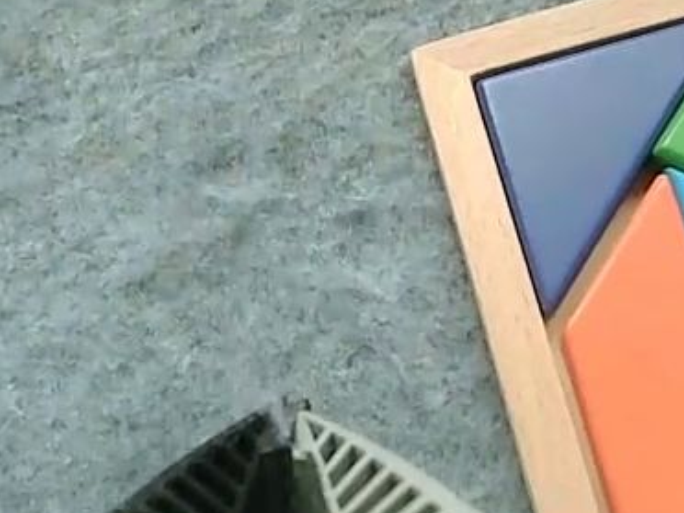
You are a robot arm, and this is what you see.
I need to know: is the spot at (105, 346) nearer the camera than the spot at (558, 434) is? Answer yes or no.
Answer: no
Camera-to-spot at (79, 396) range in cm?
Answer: ~16.3 cm
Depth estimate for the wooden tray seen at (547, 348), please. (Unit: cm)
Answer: ~14.3 cm
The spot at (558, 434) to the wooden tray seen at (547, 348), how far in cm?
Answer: ~1.5 cm
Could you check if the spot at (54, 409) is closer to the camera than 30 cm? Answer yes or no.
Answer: yes
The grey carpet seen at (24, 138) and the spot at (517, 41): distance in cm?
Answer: ~10.7 cm
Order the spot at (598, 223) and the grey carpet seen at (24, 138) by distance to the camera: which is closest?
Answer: the spot at (598, 223)
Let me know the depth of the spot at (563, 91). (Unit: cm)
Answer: ~16.0 cm
